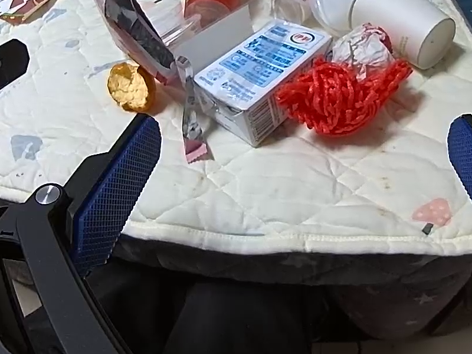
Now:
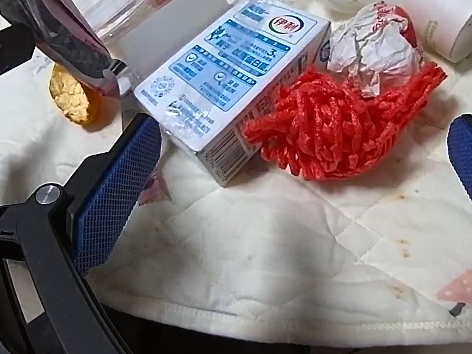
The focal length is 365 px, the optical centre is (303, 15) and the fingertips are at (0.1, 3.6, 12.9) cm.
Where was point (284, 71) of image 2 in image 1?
[302, 65]
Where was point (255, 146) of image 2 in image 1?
[283, 111]
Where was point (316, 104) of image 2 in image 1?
[325, 77]
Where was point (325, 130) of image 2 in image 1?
[330, 92]
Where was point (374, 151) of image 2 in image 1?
[362, 109]
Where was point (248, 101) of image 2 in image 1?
[278, 81]
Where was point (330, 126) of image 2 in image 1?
[334, 90]
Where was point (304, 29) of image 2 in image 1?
[315, 41]
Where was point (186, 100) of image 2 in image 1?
[234, 81]
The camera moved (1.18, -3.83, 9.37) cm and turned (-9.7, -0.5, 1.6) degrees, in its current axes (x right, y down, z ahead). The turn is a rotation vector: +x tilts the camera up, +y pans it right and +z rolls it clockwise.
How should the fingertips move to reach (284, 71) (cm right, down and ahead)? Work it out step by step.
Same point in image 1: (302, 65)
Lens distortion: small
With the camera's turn undone = (302, 65) rotated by (9.7, 0.5, -1.6) degrees = (306, 3)
Disparity in y = 3 - 71 = -68 px
Pixels from centre = 3 - 15 = -12 px
Depth = (focal length * move down - pixels from centre * move ahead) / disparity = (365 * (-3.83) - (-12) * 9.37) / (-68) = (-1397.95 - (-112.44)) / (-68) = -1285.51 / (-68) = 18.9 cm
Right of the camera = (x - centre x) * depth / focal length = (284 - 303) * 18.9 / 365 = -1.0 cm
Down from the camera = (y - centre y) * depth / focal length = (71 - 15) * 18.9 / 365 = 2.9 cm
From the fingertips = (right, down, depth) - fingertips = (-1.0, 2.9, 18.9) - (0.1, 3.6, 12.9) = (-1.1, -0.7, 6.0) cm
Would closing now pinch that exact spot? no
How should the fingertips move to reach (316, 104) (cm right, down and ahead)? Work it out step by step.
Same point in image 1: (325, 77)
Lens distortion: small
With the camera's turn undone = (325, 77) rotated by (9.7, 0.5, -1.6) degrees = (329, 14)
Disparity in y = 14 - 104 = -90 px
Pixels from centre = 14 - 15 = -1 px
Depth = (focal length * move down - pixels from centre * move ahead) / disparity = (365 * (-3.83) - (-1) * 9.37) / (-90) = (-1397.95 - (-9.37)) / (-90) = -1388.58 / (-90) = 15.4 cm
Right of the camera = (x - centre x) * depth / focal length = (316 - 303) * 15.4 / 365 = 0.5 cm
Down from the camera = (y - centre y) * depth / focal length = (104 - 15) * 15.4 / 365 = 3.8 cm
From the fingertips = (right, down, depth) - fingertips = (0.5, 3.8, 15.4) - (0.1, 3.6, 12.9) = (0.4, 0.2, 2.5) cm
Would closing now pinch that exact spot? no
